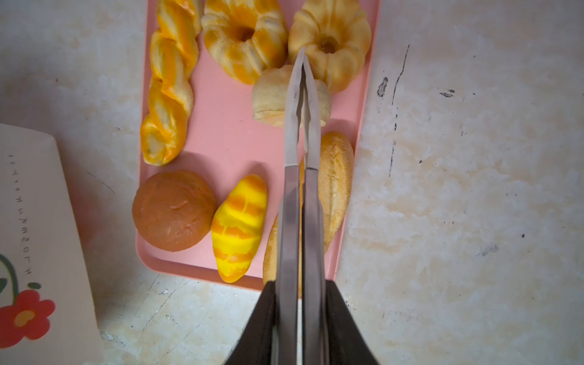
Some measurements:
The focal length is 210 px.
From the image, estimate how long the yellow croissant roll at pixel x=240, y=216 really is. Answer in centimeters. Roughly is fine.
Roughly 12 centimeters.
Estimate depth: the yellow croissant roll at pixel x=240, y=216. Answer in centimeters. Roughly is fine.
Roughly 23 centimeters.
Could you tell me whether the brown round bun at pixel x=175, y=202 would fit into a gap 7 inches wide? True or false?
True.
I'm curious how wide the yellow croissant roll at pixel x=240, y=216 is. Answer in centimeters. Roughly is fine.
Roughly 6 centimeters.
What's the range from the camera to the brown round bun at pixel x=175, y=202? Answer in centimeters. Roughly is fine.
Roughly 23 centimeters.
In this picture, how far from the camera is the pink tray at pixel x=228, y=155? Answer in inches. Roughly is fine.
Roughly 10 inches.
